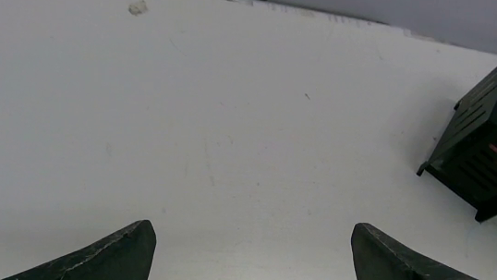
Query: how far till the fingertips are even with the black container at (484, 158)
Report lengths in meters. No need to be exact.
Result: 0.22 meters
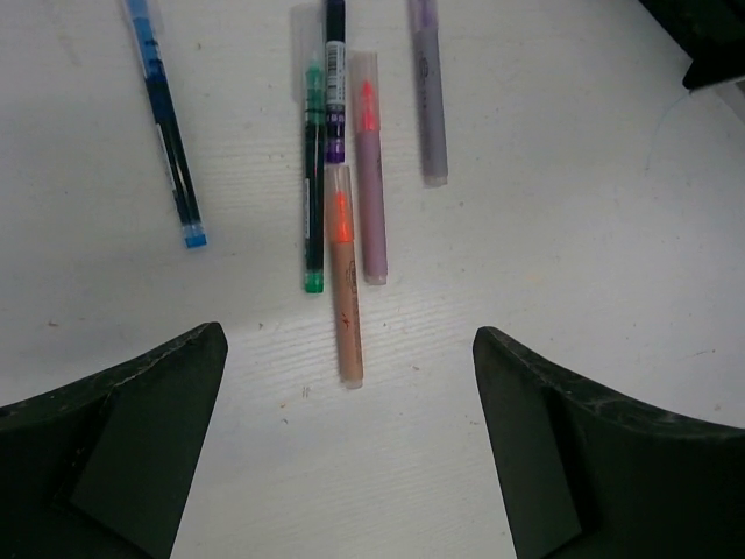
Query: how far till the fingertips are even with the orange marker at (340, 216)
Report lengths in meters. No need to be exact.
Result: 0.10 meters
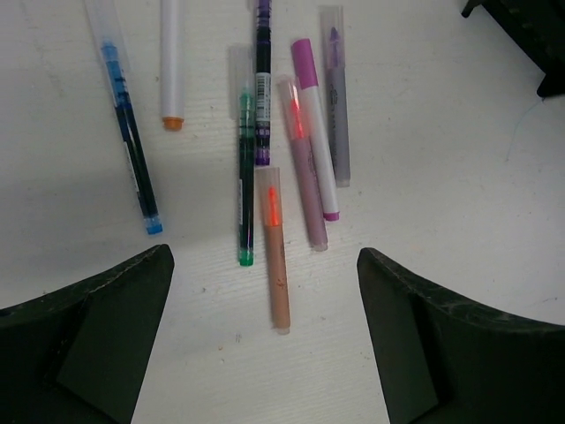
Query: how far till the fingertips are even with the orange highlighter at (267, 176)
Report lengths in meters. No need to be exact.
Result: 0.08 meters
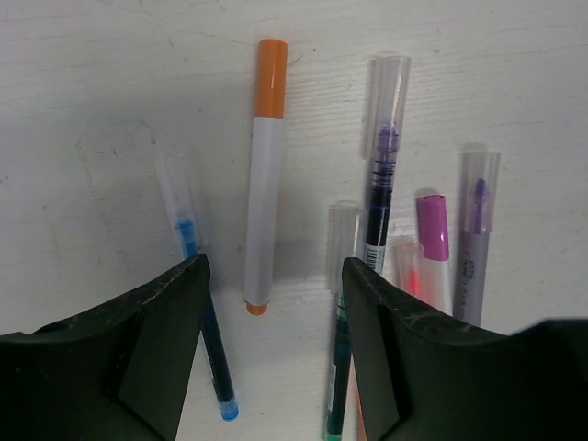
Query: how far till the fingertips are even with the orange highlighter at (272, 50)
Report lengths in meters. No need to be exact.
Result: 0.07 meters
